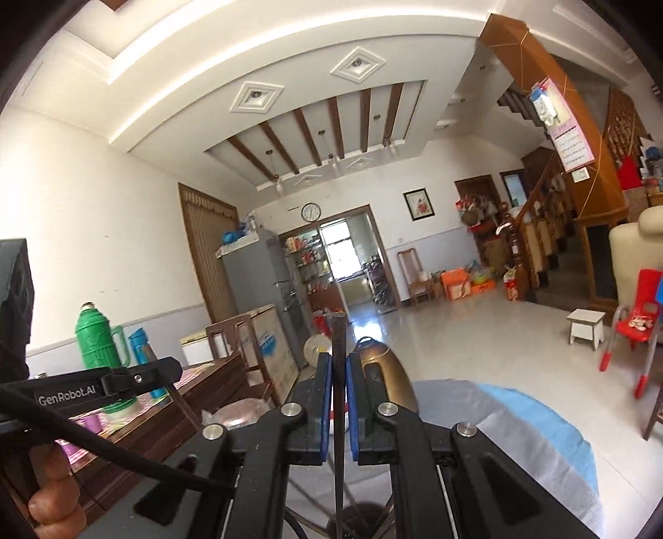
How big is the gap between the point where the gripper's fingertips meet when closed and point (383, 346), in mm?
449

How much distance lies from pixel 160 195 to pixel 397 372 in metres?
2.73

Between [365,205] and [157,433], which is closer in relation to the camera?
[157,433]

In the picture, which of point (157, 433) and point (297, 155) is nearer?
point (157, 433)

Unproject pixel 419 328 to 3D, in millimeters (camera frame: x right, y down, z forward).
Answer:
(1094, 466, 3175)

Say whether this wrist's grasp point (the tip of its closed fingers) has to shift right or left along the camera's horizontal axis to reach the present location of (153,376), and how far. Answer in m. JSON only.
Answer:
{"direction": "left", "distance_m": 0.116}

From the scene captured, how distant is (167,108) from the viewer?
1.30 metres

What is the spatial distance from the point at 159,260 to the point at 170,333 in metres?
0.67

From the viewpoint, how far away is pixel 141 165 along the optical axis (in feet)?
5.73

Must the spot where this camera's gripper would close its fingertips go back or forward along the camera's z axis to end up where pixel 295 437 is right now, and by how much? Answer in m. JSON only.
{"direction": "back", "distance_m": 0.061}

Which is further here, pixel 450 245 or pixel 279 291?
pixel 450 245

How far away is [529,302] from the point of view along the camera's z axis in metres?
2.43

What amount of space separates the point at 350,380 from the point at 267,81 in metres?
2.41

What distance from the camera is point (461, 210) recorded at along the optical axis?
4.39 m

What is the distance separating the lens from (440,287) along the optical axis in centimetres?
421.4

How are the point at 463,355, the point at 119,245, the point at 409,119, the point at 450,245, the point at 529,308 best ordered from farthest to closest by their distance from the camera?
the point at 450,245, the point at 409,119, the point at 529,308, the point at 463,355, the point at 119,245

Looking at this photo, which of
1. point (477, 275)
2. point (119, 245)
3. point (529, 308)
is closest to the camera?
point (119, 245)

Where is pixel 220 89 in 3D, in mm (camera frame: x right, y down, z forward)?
(-945, -1664, 1432)

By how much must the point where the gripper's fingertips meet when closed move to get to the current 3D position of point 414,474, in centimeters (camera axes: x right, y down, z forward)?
(1.9, 1.0, -7.9)

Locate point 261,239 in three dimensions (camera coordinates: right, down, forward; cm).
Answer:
(-88.6, -64.0, 293.8)

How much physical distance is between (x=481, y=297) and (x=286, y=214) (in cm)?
372.0

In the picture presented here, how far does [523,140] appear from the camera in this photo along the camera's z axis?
3.53 metres

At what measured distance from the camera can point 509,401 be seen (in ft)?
1.44

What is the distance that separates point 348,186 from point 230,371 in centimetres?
434.3

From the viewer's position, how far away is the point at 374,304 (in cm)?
494.5

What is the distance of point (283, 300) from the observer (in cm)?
299.2

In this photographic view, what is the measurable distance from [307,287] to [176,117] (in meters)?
3.65
